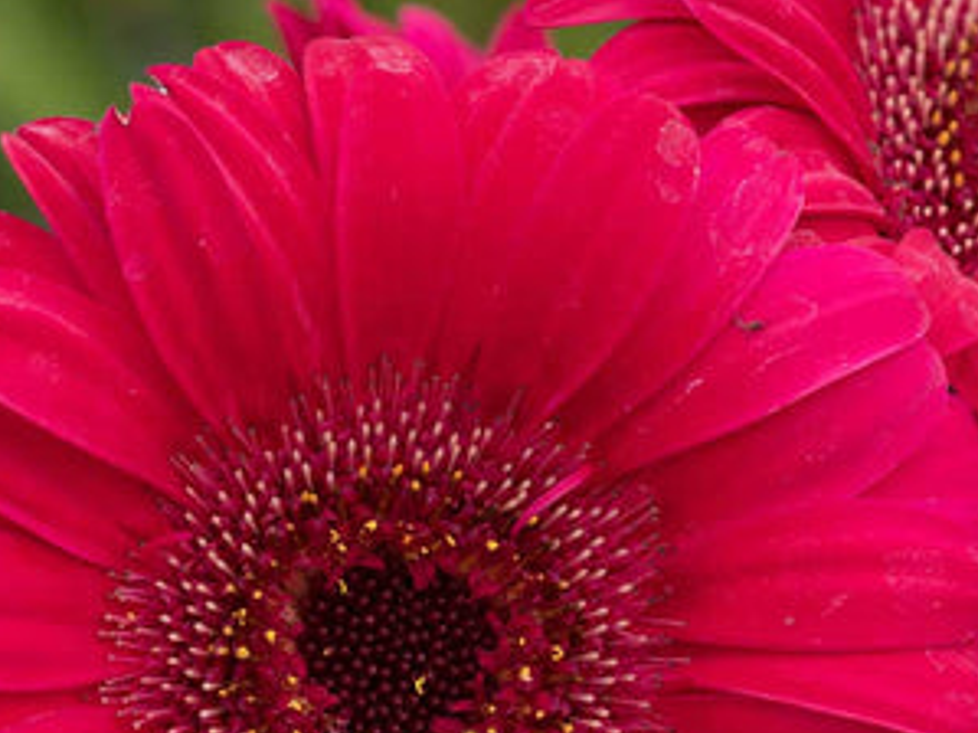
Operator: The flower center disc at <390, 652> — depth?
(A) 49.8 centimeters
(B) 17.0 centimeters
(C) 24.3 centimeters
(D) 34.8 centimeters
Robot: (D)
